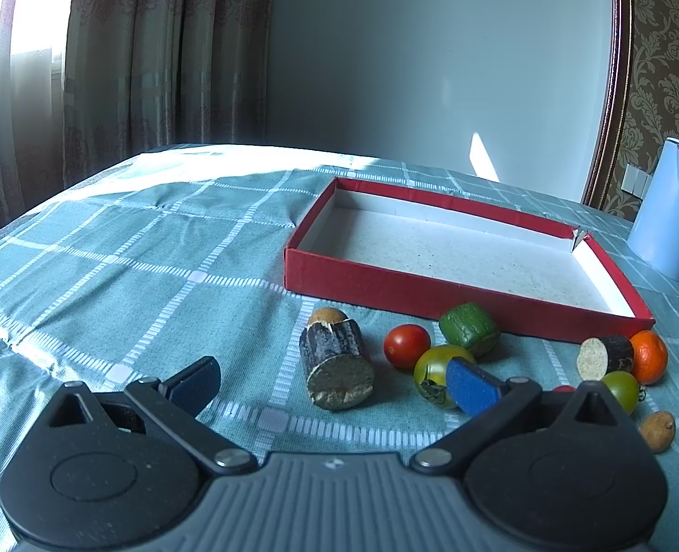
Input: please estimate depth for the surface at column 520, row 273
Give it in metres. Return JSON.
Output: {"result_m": 0.300}
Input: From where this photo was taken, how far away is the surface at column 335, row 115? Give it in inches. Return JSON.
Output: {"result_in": 45.1}
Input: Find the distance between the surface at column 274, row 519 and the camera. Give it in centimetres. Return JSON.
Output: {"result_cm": 4.4}
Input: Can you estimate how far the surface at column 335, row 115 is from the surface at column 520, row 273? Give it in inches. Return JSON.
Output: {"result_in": 40.9}
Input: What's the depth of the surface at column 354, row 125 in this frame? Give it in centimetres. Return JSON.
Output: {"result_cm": 113.9}
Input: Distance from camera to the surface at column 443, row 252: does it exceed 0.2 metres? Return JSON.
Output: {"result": true}
